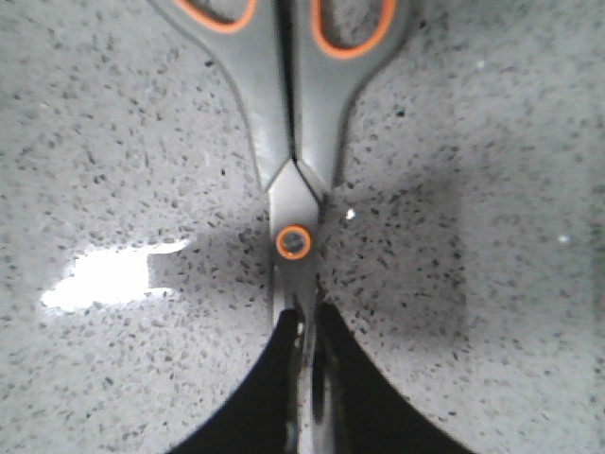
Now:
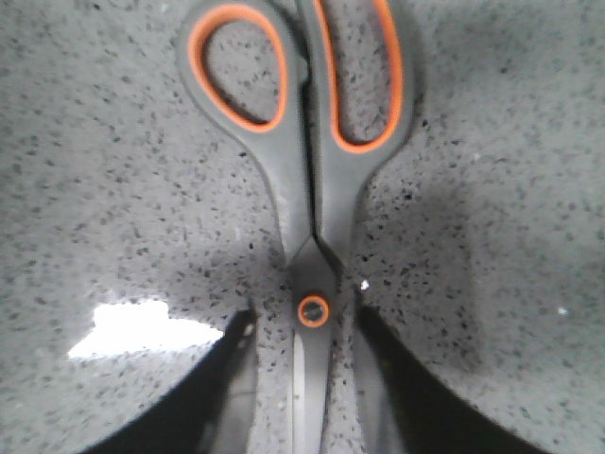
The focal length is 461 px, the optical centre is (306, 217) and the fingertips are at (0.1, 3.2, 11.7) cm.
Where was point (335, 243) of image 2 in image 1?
[318, 167]
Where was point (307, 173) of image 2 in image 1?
[284, 84]
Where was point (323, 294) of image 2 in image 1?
[304, 224]
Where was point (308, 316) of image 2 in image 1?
[288, 247]
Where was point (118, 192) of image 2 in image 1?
[65, 110]
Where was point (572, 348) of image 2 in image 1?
[572, 277]
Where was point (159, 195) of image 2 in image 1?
[113, 113]
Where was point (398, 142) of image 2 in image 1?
[391, 46]
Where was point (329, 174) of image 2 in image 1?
[309, 85]
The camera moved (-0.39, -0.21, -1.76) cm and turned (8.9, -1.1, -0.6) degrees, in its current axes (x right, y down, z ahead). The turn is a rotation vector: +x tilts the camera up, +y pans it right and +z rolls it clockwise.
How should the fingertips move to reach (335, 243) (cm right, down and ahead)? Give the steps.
In image 1: (318, 167)
Lens distortion: small
With the camera's turn undone = (318, 167) rotated by (-8.9, 1.1, 0.6) degrees = (327, 239)
Parallax in x = 327 − 335 = -8 px, too small to triangulate
Depth ≈ 15.6 cm
Right of the camera = (x − centre x) × depth / focal length = (335 − 306) × 15.6 / 461 = 1.0 cm
Down from the camera = (y − centre y) × depth / focal length = (243 − 217) × 15.6 / 461 = 0.9 cm
Offset = (right, down, depth) − fingertips = (1.0, 0.9, 15.6) − (0.1, 3.2, 11.7) = (0.9, -2.3, 3.9) cm
Between the fingers? no
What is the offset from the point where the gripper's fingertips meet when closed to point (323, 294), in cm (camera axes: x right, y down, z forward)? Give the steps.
In image 1: (304, 224)
Lens distortion: small
With the camera's turn undone = (304, 224) rotated by (-8.9, 1.1, 0.6) degrees = (312, 296)
Parallax in x = 312 − 323 = -11 px
Pixels from centre = 312 − 306 = 6 px
Depth = (focal length × move right − pixels from centre × move ahead) / parallax = (461 × (-0.39) − 6 × (-1.76)) / (-11) = (-179.79 − (-10.56)) / (-11) = -169.23 / (-11) = 15.4 cm
Right of the camera = (x − centre x) × depth / focal length = (323 − 306) × 15.4 / 461 = 0.6 cm
Down from the camera = (y − centre y) × depth / focal length = (294 − 217) × 15.4 / 461 = 2.6 cm
Offset = (right, down, depth) − fingertips = (0.6, 2.6, 15.4) − (0.1, 3.2, 11.7) = (0.5, -0.6, 3.7) cm
Between the fingers? no
